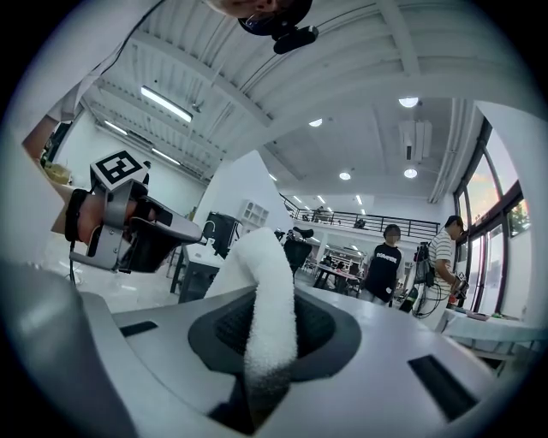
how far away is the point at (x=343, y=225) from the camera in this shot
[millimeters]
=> 6193 millimeters
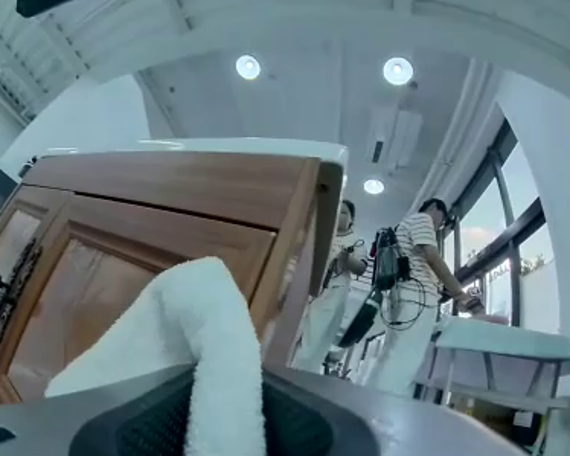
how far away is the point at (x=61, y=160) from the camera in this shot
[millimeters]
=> 284 millimeters
